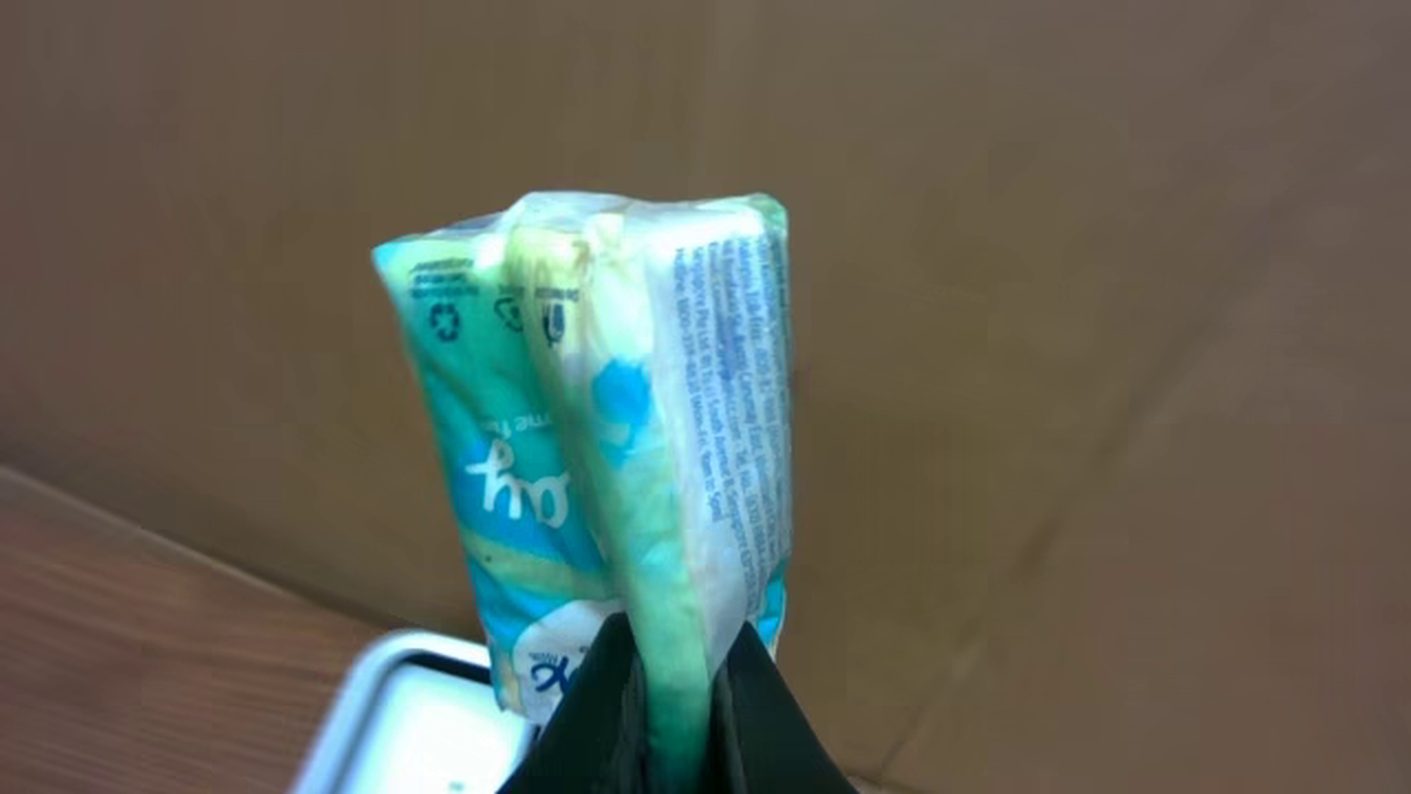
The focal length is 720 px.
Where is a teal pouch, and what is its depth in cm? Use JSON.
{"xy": [589, 305], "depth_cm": 7.0}
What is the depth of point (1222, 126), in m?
0.16
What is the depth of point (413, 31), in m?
0.20
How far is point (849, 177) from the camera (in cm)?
18.9
